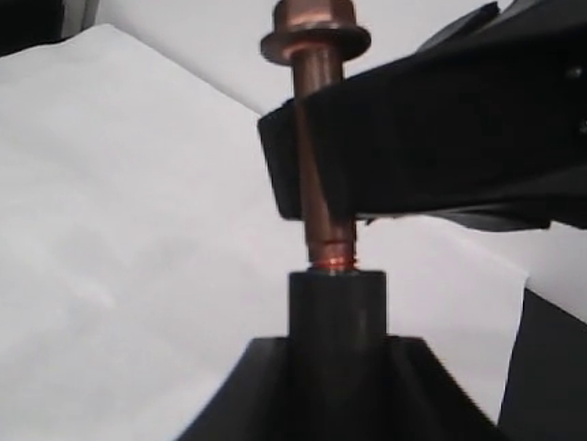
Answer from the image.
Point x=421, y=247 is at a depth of 674 millimeters.
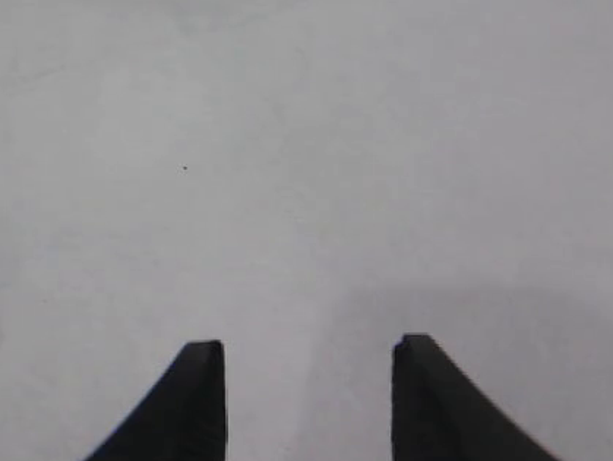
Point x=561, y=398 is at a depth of 211 millimeters.
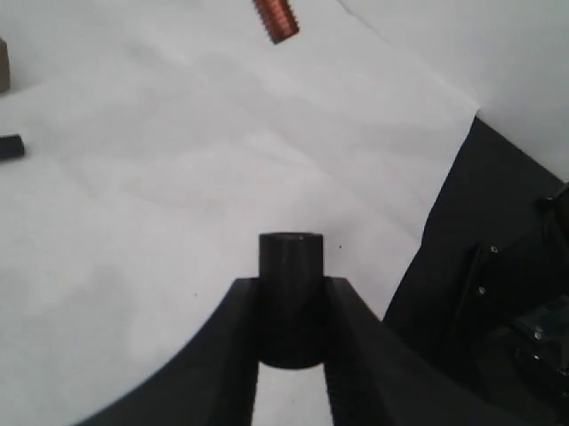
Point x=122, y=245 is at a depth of 336 millimeters.
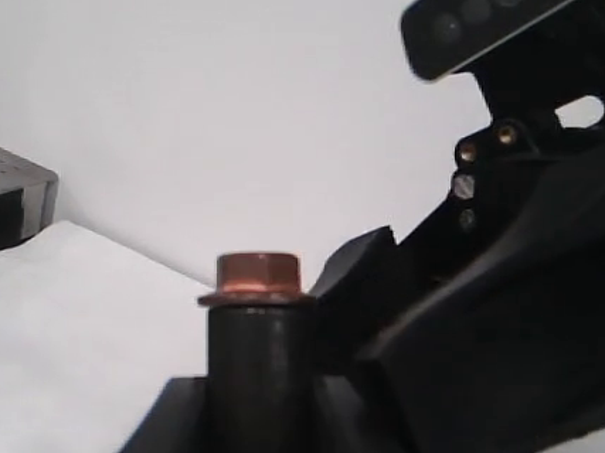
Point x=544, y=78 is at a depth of 182 millimeters.
